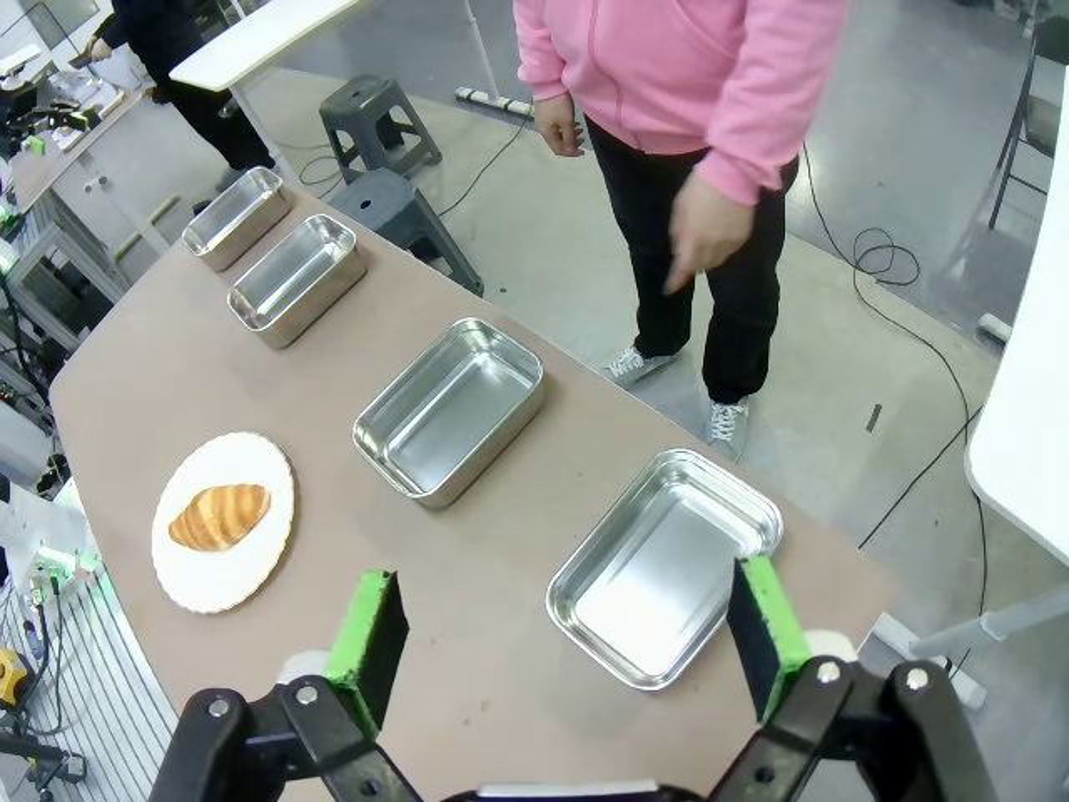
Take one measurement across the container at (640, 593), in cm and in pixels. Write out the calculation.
Actual span ≈ 19.0 cm
Opposite edges: (591, 656), (738, 480)
Span in pixels = sqrt((738 - 591)^2 + (656 - 480)^2) = 229 px
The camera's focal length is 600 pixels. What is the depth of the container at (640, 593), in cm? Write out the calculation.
Distance = focal length * actual span / span in pixels = 600 * 19.0 / 229 = 49.8 cm
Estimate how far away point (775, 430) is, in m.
1.490
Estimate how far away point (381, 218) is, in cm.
155.4
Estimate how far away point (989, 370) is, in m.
1.392
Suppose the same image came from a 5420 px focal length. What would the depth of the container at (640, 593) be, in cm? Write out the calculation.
Distance = focal length * actual span / span in pixels = 5420 * 19.0 / 229 = 449.7 cm
